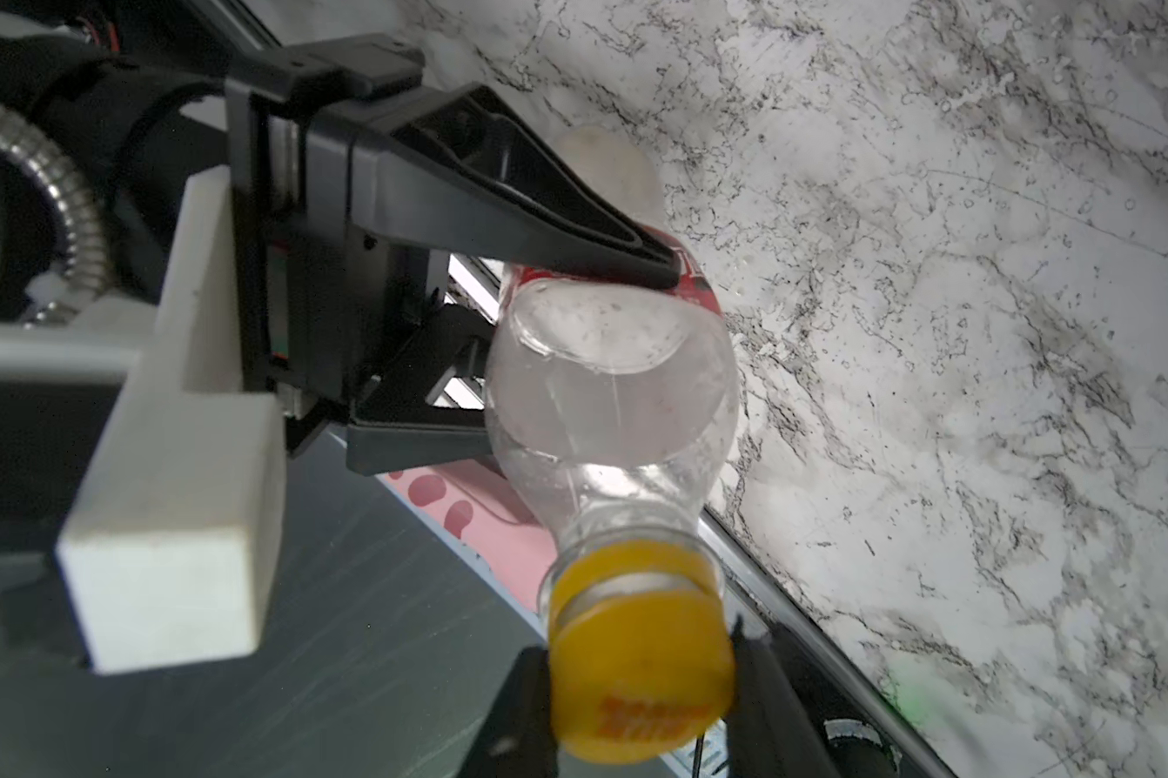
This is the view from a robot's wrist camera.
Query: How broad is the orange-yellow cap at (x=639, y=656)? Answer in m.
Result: 0.026 metres
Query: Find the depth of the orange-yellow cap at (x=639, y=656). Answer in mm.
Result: 78 millimetres
